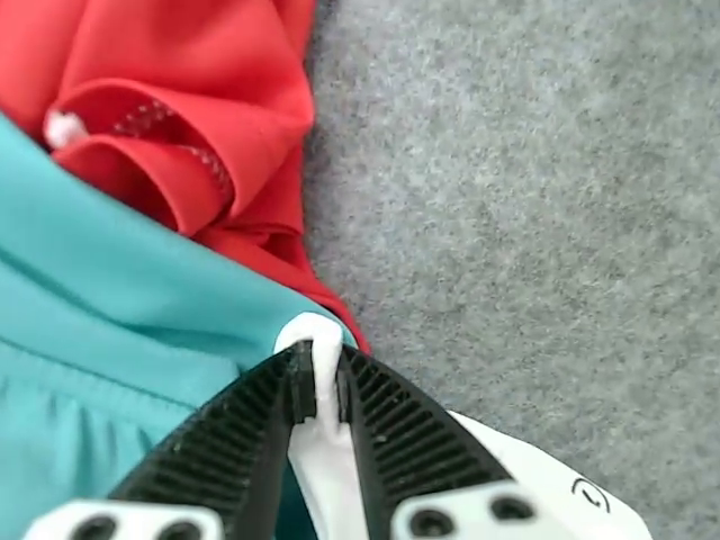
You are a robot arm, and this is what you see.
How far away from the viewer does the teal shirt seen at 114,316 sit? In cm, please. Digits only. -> 10.6
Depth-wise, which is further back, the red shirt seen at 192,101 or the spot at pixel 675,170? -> spot at pixel 675,170
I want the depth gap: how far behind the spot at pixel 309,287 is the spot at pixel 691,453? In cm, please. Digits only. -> 2.1
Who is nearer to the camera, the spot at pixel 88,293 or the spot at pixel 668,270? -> spot at pixel 88,293
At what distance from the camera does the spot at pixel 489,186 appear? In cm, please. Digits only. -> 13.7
